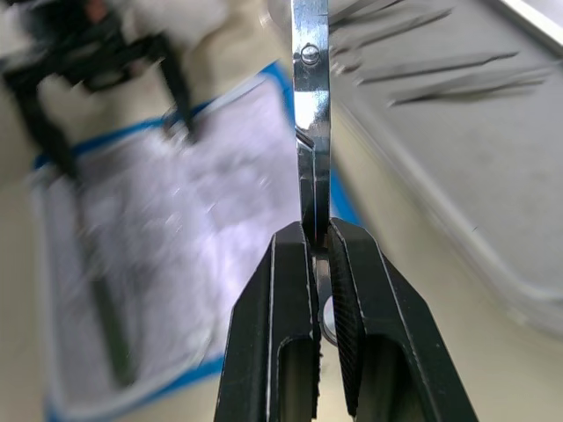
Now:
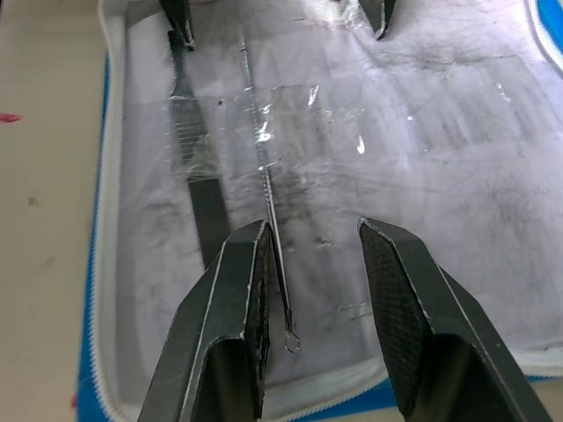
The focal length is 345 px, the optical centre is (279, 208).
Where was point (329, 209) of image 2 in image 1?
[166, 279]
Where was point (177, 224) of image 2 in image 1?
[86, 307]
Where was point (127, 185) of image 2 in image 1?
[57, 291]
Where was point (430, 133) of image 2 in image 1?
[223, 218]
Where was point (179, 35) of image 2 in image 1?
[73, 192]
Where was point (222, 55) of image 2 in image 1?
[101, 196]
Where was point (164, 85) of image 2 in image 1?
[70, 225]
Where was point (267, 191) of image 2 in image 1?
[132, 276]
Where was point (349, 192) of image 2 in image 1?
[177, 266]
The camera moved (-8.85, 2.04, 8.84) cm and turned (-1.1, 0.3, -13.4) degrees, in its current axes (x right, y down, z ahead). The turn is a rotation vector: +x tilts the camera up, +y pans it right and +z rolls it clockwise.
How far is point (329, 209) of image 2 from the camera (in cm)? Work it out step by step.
Same point in image 1: (166, 279)
Lens distortion: small
With the camera's turn undone = (166, 279) rotated by (1.1, -0.3, 13.4) degrees = (152, 244)
Shift in x = 152 − 329 = -177 px
Pixels from centre = 152 − 279 = -127 px
Depth = (focal length × move right − pixels from centre × move ahead) ÷ shift = (345 × (-8.85) − (-127) × 8.84) ÷ (-177) = (-3053.25 − (-1122.68)) ÷ (-177) = -1930.57 ÷ (-177) = 10.9 cm
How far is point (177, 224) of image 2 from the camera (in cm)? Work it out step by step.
Same point in image 1: (86, 307)
Lens distortion: small
With the camera's turn undone = (86, 307) rotated by (1.1, -0.3, 13.4) degrees = (67, 253)
Shift in x = 67 − 177 = -110 px
Pixels from centre = 67 − 279 = -212 px
Depth = (focal length × move right − pixels from centre × move ahead) ÷ shift = (345 × (-8.85) − (-212) × 8.84) ÷ (-110) = (-3053.25 − (-1874.08)) ÷ (-110) = -1179.17 ÷ (-110) = 10.7 cm
